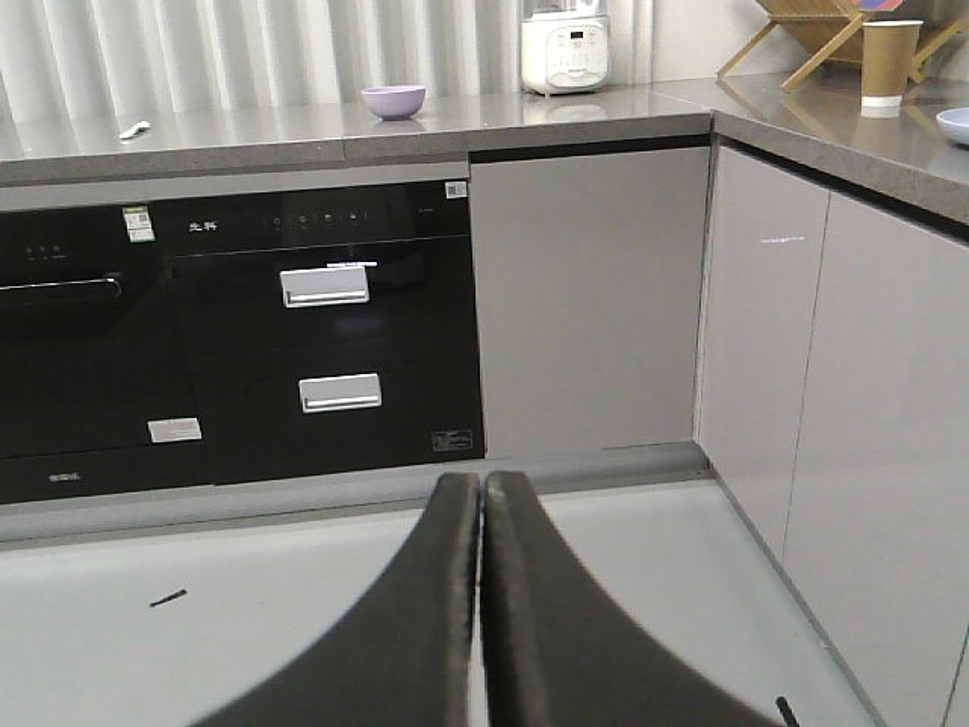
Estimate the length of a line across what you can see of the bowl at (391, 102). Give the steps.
Physical size ≈ 11.9 cm
Edge pixels: (364, 102), (423, 102)
Apparent size = 423 - 364 = 59 px
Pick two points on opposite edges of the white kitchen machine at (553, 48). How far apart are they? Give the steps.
Physical size ≈ 20.7 cm
Edge pixels: (521, 48), (609, 48)
Apparent size = 609 - 521 = 88 px
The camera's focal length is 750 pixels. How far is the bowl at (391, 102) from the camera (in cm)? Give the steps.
Depth = focal length · physical size / apparent size = 750 · 11.9 / 59 = 151.3 cm
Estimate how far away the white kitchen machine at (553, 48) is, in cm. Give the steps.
Depth = focal length · physical size / apparent size = 750 · 20.7 / 88 = 176.4 cm
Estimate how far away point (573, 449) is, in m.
1.612
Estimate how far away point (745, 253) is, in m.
1.304
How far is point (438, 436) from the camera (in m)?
1.640
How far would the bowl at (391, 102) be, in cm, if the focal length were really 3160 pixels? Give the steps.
Depth = focal length · physical size / apparent size = 3160 · 11.9 / 59 = 637.4 cm
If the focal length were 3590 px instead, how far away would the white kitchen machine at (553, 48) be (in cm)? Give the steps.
Depth = focal length · physical size / apparent size = 3590 · 20.7 / 88 = 844.5 cm
